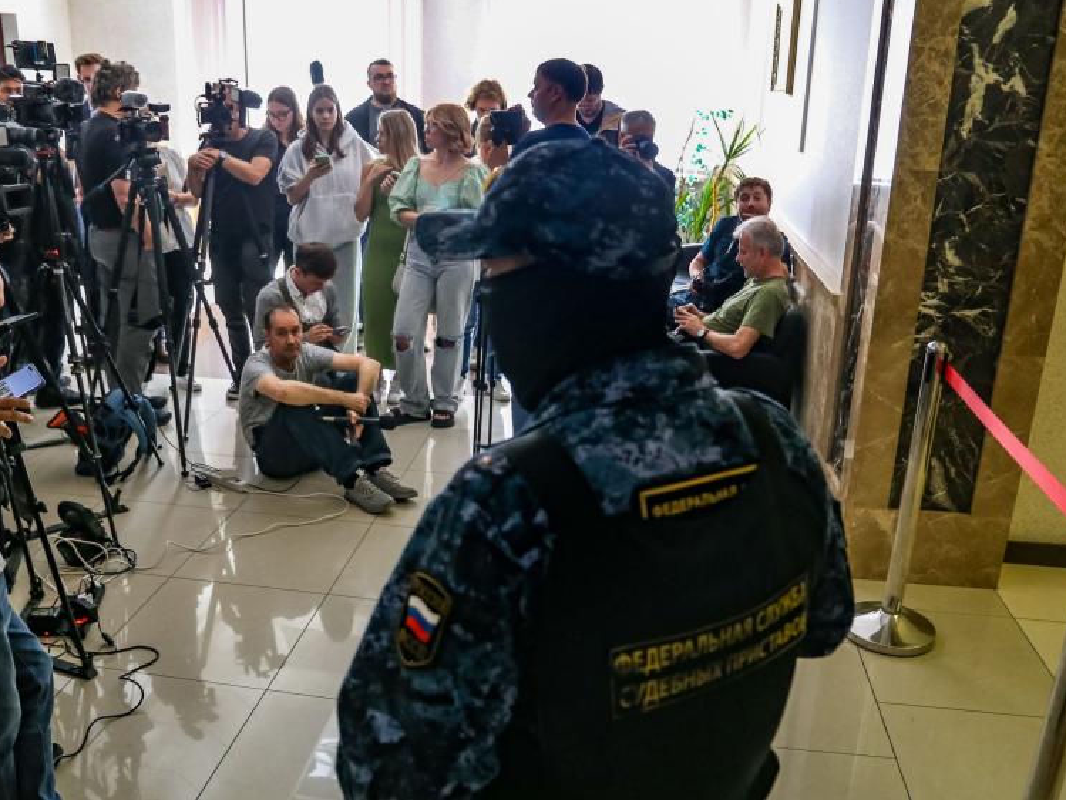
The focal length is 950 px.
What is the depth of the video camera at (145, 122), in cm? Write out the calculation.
Endpoints: (134, 90), (134, 147)
Real size ≈ 22.1 cm
Size in the image = 147 − 90 = 57 px
Distance = focal length × real size / size in the image = 950 × 22.1 / 57 = 368.3 cm
